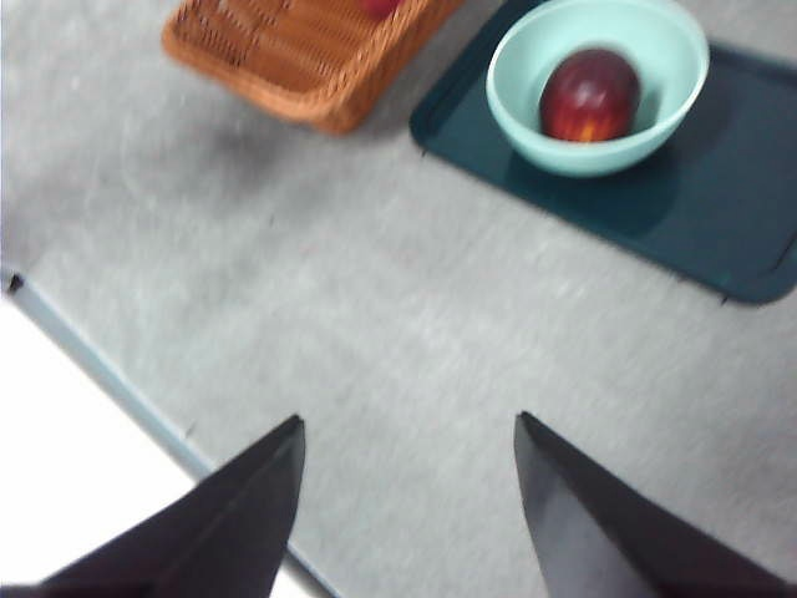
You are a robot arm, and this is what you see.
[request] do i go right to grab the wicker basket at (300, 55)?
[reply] No
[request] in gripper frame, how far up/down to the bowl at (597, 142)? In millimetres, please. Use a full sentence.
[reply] The up/down offset of the bowl at (597, 142) from the tool axis, in the gripper's own frame, is 37 mm up.
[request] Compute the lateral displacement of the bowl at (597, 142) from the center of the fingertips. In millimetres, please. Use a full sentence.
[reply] The side-to-side move that centers the gripper on the bowl at (597, 142) is 109 mm to the right.
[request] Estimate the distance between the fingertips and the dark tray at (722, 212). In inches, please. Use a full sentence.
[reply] The dark tray at (722, 212) sits 11 in from the gripper's fingertips.
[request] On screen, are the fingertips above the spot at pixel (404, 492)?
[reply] Yes.
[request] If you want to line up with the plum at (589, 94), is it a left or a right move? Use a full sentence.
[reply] In this image, the plum at (589, 94) sits on the gripper's right.
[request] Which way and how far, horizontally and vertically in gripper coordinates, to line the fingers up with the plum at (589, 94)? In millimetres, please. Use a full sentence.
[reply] In the gripper's frame, pointing the fingers straight at the plum at (589, 94) calls for a shift of 102 mm to the right and 64 mm up.
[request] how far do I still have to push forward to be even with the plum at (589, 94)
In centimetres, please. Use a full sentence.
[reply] In the gripper's forward direction, the gap from the tips to the plum at (589, 94) measures 23 cm.
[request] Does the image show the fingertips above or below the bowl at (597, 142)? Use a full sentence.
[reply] In the image, the fingertips are below the bowl at (597, 142).
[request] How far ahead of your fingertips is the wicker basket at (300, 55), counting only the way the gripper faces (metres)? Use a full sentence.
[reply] The wicker basket at (300, 55) lies ahead of the gripper tips, along the gripper axis, by 0.41 m.
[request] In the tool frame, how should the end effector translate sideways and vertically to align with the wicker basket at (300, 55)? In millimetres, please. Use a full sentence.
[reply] To line the gripper up with the wicker basket at (300, 55) in its own frame, it should move 90 mm to the left and 90 mm up.
